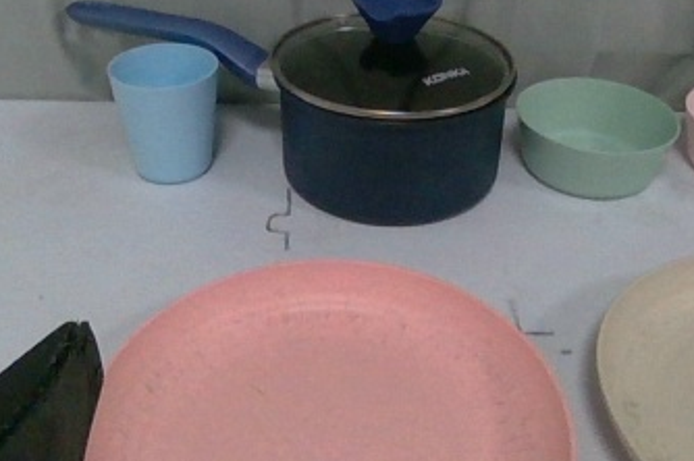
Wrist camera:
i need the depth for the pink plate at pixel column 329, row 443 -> roughly 40.6 cm
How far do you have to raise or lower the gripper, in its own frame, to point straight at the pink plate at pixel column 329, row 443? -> down 25.6 cm
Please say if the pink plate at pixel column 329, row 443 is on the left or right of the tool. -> left
